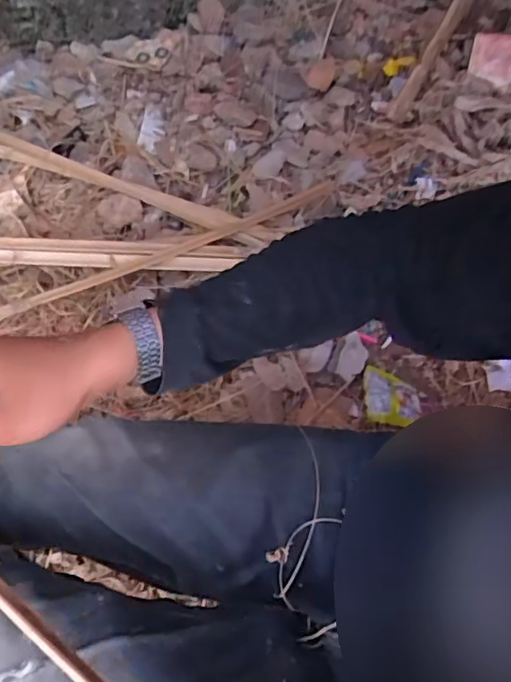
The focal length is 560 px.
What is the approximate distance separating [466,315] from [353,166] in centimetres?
68.3

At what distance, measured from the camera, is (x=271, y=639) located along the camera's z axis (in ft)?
1.55

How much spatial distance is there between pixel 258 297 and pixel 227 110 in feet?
2.68

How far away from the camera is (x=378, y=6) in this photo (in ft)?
4.27

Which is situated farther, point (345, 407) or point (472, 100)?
point (472, 100)

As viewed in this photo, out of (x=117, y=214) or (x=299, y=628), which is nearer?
(x=299, y=628)

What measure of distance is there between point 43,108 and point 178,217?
0.38 metres

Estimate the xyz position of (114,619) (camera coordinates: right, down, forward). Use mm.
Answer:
(-114, 224, 464)

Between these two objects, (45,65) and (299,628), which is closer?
(299,628)

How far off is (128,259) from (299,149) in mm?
398

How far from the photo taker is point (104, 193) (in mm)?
975

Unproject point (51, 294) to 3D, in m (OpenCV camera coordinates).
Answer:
(-0.313, -0.071, 0.851)

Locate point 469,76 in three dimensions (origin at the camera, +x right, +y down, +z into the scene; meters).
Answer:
(0.450, -0.557, 1.171)

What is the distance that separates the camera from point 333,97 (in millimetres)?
1138

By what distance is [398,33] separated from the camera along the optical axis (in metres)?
1.27

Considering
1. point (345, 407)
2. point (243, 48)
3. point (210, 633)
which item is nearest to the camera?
point (210, 633)

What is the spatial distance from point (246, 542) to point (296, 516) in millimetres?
55

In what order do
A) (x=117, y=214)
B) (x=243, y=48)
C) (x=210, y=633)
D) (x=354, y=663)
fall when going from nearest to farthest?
(x=354, y=663) → (x=210, y=633) → (x=117, y=214) → (x=243, y=48)

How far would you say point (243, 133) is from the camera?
1078 millimetres

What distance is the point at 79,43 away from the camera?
3.829 ft

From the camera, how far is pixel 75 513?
56.6 centimetres

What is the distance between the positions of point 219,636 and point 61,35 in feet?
3.94

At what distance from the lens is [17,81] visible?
1.07 metres
